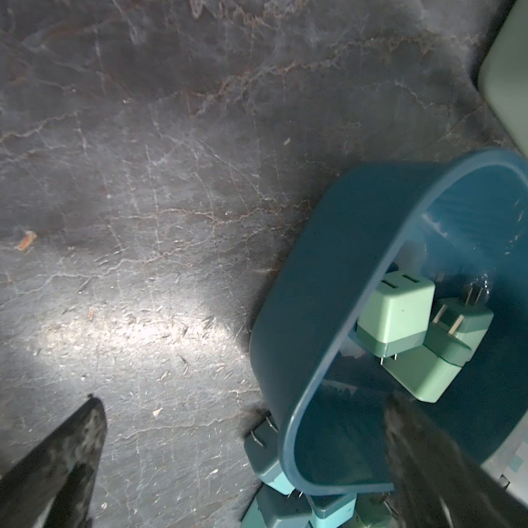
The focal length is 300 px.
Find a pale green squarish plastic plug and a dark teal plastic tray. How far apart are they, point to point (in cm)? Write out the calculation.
Pale green squarish plastic plug: pixel (393, 320), depth: about 18.3 cm
Dark teal plastic tray: pixel (467, 221), depth: about 19.0 cm
Offset in the image plane: about 7.7 cm
Depth offset = 19.0 - 18.3 = 0.7 cm
Straight-line distance = sqrt(offset in the image plane^2 + depth offset^2) = sqrt(7.7^2 + 0.7^2) = 7.7 cm
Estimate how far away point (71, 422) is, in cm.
8.2
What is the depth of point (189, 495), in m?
0.206
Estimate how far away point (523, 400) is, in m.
0.232
